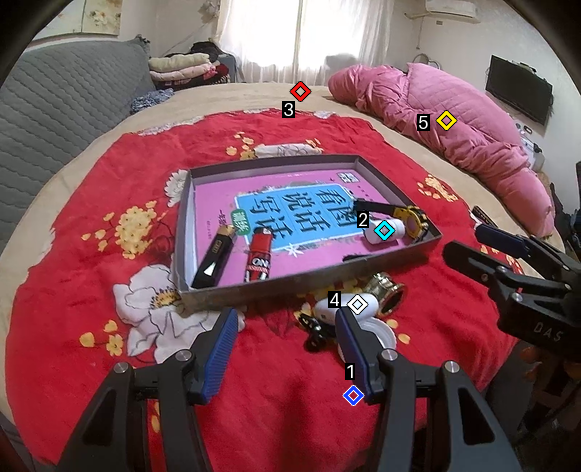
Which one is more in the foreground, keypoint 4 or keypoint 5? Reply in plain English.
The nearer one is keypoint 4.
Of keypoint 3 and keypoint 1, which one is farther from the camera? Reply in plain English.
I think keypoint 3.
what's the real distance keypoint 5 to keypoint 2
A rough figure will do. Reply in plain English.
726 millimeters
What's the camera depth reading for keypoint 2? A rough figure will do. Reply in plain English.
Estimated at 239 millimeters.
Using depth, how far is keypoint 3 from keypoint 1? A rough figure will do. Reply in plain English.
The distance is about 1482 millimeters.
